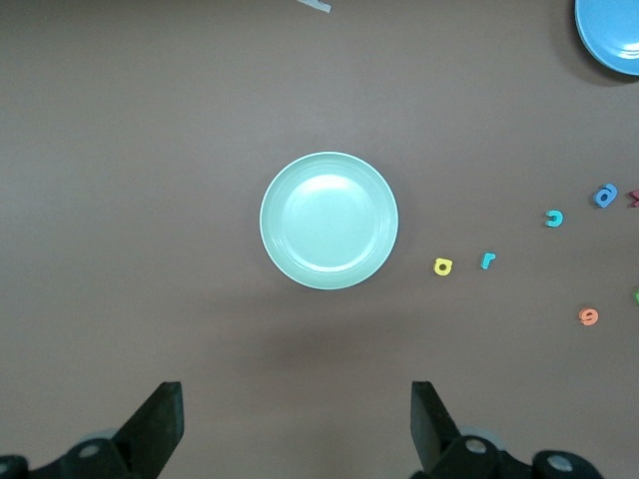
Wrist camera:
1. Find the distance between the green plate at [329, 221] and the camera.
The green plate at [329, 221] sits about 57.0 cm away.
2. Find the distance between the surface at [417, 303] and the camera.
The surface at [417, 303] sits about 59.2 cm away.
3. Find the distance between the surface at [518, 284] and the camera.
The surface at [518, 284] sits about 58.9 cm away.
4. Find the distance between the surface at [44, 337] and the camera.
The surface at [44, 337] sits about 59.8 cm away.
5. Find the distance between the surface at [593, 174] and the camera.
The surface at [593, 174] sits about 57.0 cm away.
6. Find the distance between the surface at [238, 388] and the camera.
The surface at [238, 388] sits about 60.7 cm away.
